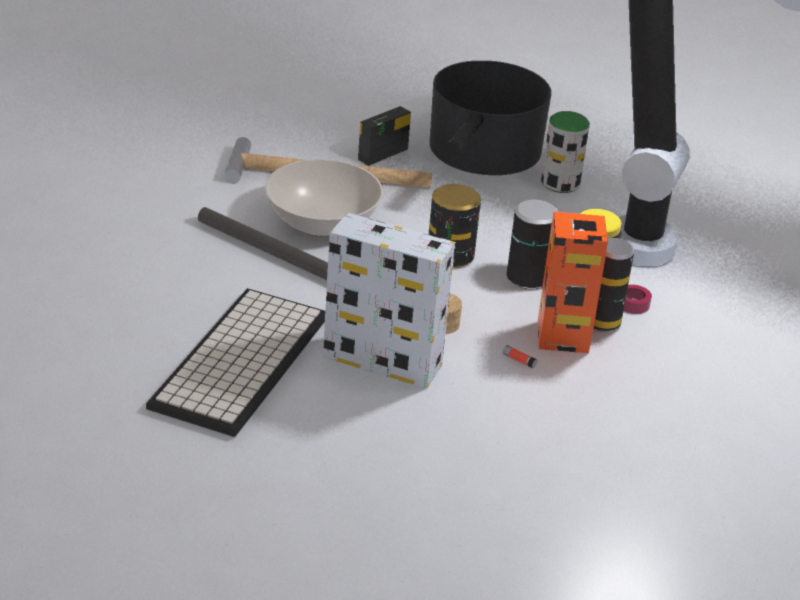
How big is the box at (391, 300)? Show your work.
Physical size ≈ 16.6 cm
Edges: (326, 293), (447, 307)
Size in pixels = √((447 − 326)² + (307 − 293)²) = 122 px
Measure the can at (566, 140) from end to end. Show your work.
Physical size ≈ 13.4 cm
Edges: (558, 192), (571, 111)
Size in pixels = √((571 − 558)² + (192 − 111)²) = 82 px
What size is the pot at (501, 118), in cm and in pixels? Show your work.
Physical size ≈ 19.3 cm
Edges: (431, 112), (546, 123)
Size in pixels = √((546 − 431)² + (123 − 112)²) = 116 px
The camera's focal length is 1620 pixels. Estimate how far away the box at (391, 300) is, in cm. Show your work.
Depth = focal length × physical size ÷ size in pixels = 1620 × 16.6 ÷ 122 = 220.4 cm
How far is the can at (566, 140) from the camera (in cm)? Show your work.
Depth = focal length × physical size ÷ size in pixels = 1620 × 13.4 ÷ 82 = 264.7 cm
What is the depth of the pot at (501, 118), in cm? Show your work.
Depth = focal length × physical size ÷ size in pixels = 1620 × 19.3 ÷ 116 = 269.5 cm
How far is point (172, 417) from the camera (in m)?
2.11
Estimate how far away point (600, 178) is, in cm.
271.7
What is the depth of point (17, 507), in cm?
195.6
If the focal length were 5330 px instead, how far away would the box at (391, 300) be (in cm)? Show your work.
Depth = focal length × physical size ÷ size in pixels = 5330 × 16.6 ÷ 122 = 725.2 cm
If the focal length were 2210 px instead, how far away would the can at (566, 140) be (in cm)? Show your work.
Depth = focal length × physical size ÷ size in pixels = 2210 × 13.4 ÷ 82 = 361.1 cm
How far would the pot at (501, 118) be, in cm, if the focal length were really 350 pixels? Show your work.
Depth = focal length × physical size ÷ size in pixels = 350 × 19.3 ÷ 116 = 58.2 cm
